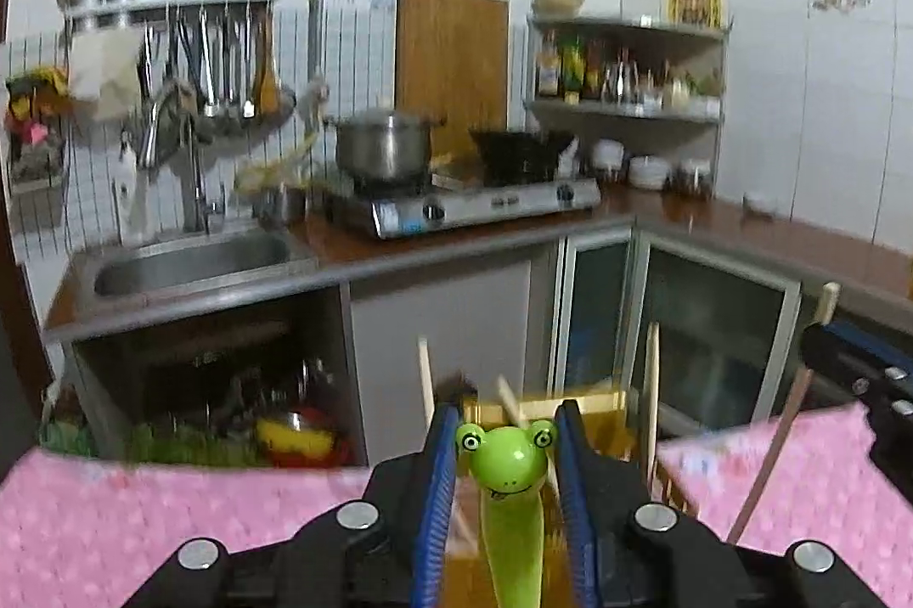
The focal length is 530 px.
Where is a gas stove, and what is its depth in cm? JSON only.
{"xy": [388, 214], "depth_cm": 110.8}
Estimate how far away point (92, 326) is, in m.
0.702
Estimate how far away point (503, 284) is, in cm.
136.3
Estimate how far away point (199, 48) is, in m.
1.071
